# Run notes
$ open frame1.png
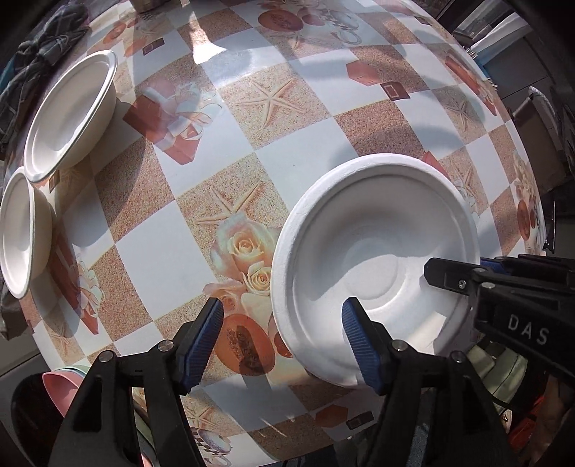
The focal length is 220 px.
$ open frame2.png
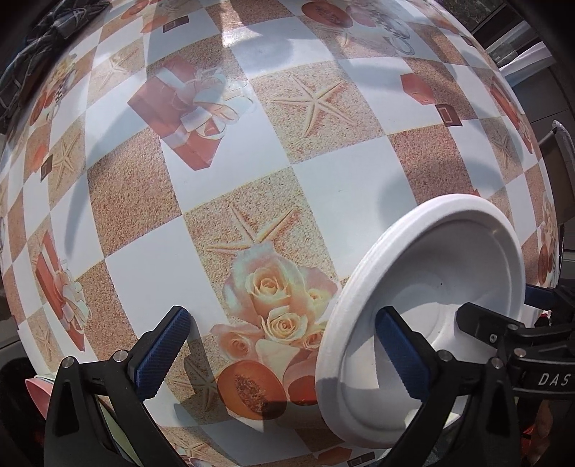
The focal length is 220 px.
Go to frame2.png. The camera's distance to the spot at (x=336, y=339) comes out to 6 centimetres.
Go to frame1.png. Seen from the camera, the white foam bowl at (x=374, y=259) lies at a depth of 13 centimetres.
